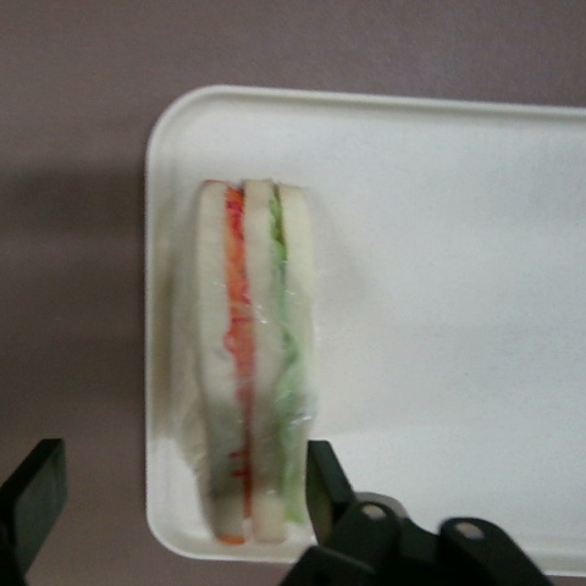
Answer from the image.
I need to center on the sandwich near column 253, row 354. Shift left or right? right
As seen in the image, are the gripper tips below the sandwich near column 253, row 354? yes
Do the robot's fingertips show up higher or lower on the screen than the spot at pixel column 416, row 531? higher
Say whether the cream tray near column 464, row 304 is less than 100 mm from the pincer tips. no
